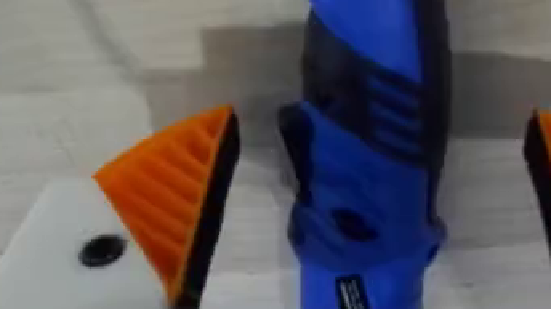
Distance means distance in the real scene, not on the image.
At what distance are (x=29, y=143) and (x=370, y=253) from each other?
0.431 feet

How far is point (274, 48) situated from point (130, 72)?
0.05m

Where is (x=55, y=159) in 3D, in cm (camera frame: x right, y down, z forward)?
(-8.1, 0.1, 23.4)

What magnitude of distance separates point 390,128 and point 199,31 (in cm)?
7.4

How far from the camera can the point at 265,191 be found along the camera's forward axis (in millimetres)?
235

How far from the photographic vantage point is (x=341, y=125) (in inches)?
6.85

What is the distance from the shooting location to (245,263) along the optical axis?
256 millimetres

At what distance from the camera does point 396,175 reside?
18.0 centimetres

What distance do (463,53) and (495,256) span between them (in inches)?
3.84

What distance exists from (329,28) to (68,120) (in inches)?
4.40

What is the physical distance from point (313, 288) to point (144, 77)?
0.10m

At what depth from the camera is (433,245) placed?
203mm

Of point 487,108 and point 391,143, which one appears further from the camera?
point 487,108

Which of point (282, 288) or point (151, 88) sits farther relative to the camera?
point (282, 288)

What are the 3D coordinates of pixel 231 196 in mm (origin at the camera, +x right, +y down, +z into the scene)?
(-16, 16, 237)

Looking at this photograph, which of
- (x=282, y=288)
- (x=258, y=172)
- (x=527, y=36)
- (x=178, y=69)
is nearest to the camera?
(x=527, y=36)

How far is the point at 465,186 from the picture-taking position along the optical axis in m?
0.23

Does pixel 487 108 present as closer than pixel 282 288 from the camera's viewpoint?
Yes

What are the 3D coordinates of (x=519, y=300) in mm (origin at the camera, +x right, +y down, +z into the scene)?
(109, 66, 256)

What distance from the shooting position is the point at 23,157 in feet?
0.77

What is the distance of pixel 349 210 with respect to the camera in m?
0.19

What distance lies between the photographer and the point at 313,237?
19.8 cm

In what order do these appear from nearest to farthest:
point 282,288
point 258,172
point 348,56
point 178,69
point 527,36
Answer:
1. point 348,56
2. point 527,36
3. point 178,69
4. point 258,172
5. point 282,288
